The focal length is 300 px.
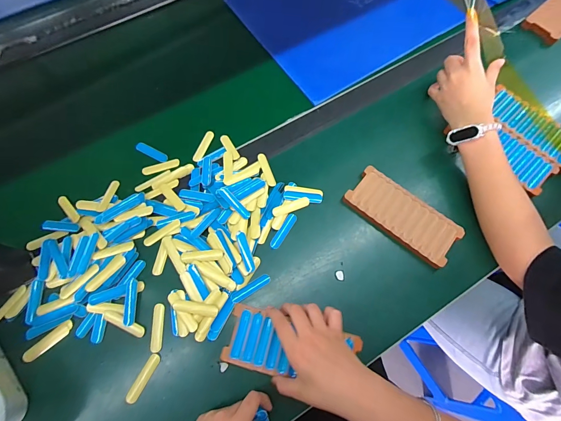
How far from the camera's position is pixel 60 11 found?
0.62 metres

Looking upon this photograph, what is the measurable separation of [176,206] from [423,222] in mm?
385

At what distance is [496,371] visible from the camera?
0.57 metres

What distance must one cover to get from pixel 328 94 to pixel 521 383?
634 millimetres

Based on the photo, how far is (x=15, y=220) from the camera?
0.50 metres

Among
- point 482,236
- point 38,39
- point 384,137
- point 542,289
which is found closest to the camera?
point 542,289

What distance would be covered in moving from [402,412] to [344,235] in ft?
0.76

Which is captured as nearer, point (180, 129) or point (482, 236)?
point (482, 236)

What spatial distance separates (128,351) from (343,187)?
396 millimetres

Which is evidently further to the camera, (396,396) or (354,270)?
(354,270)

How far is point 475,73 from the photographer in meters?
0.45

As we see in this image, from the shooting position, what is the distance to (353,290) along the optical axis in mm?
432

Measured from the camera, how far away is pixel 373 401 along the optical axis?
0.31 meters

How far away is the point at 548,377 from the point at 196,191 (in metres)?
0.67

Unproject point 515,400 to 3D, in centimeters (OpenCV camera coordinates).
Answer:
(44.1, 35.6, 55.5)

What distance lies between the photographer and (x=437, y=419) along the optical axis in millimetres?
306

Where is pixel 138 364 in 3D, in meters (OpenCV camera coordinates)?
(-0.189, 0.205, 0.394)

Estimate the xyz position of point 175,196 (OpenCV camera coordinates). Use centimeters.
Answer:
(-16.7, -2.2, 47.2)

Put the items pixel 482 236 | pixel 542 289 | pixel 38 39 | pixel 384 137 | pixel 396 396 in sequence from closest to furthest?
pixel 396 396
pixel 542 289
pixel 482 236
pixel 384 137
pixel 38 39

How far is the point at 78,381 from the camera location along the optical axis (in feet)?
1.29

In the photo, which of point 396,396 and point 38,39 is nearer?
point 396,396

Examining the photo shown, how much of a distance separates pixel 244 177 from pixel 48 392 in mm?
396

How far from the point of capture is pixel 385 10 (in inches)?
23.90
